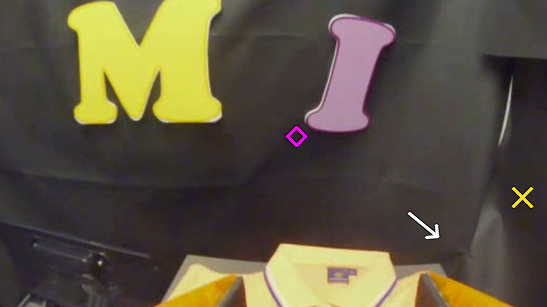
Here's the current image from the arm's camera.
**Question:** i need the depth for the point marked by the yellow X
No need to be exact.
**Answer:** ~21 in

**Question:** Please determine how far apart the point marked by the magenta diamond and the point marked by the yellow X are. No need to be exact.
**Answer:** ~20 in

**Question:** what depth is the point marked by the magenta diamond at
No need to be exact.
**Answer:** ~29 in

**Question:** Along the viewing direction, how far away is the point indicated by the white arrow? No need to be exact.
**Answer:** ~28 in

